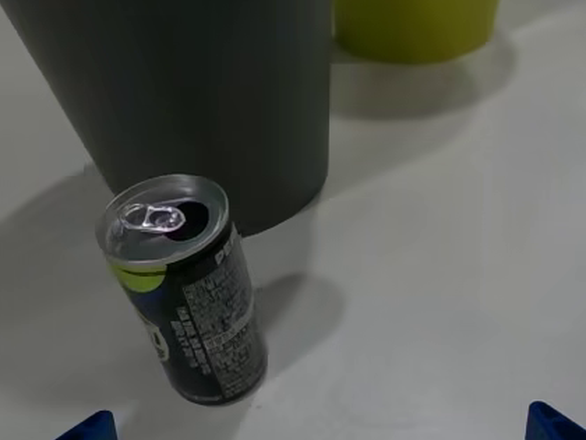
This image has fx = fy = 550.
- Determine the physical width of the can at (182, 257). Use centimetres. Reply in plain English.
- The physical width of the can at (182, 257) comes out to 4.8 centimetres.
